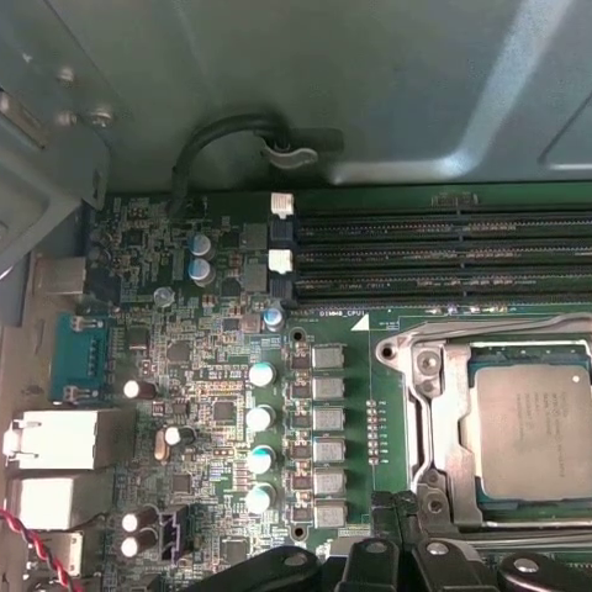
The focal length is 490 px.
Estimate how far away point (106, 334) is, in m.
0.178
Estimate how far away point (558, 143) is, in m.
0.162
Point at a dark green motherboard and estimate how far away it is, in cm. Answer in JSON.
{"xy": [342, 371], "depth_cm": 17.2}
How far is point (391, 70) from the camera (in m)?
0.131
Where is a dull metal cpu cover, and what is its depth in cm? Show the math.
Location: (535, 421)
Edge pixels: (530, 365), (536, 500)
Span in pixels = √((536 − 530)² + (500 − 365)²) = 135 px
Real span ≈ 4.3 cm
Distance = focal length × real span ÷ span in pixels = 490 × 4.3 ÷ 135 = 15.6 cm
